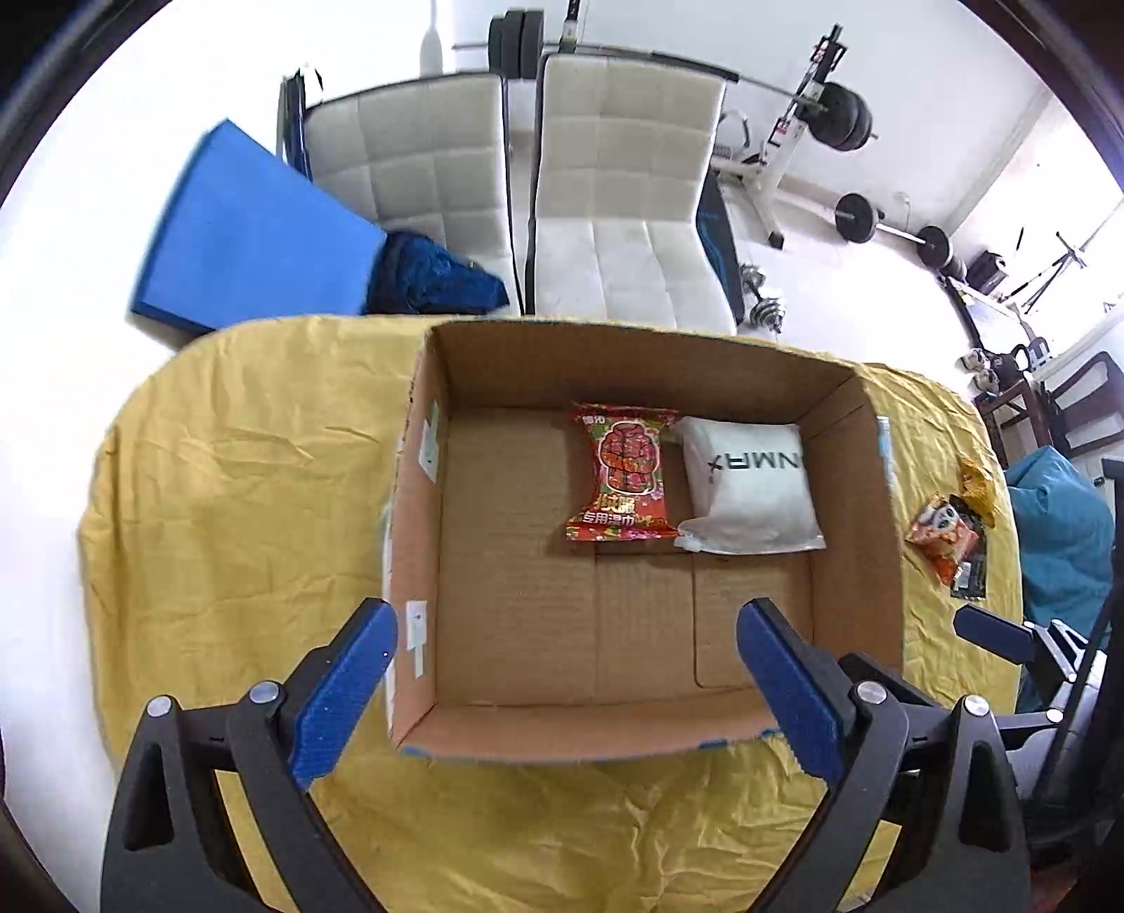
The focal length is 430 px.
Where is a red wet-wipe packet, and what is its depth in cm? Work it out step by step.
Position in the image: (621, 474)
Endpoints: (620, 541), (621, 407)
Apparent span = √((621 - 620)² + (541 - 407)²) = 134 px
Actual span ≈ 10.1 cm
Depth = focal length × actual span / apparent span = 430 × 10.1 / 134 = 32.4 cm
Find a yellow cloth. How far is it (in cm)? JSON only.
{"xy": [239, 477], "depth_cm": 31.2}
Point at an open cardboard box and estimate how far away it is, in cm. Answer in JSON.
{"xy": [857, 506], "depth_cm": 28.1}
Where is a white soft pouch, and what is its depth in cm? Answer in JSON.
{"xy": [751, 484], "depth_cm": 28.6}
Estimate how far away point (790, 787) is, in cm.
27.0
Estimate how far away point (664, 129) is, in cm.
66.6
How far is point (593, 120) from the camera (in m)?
0.651
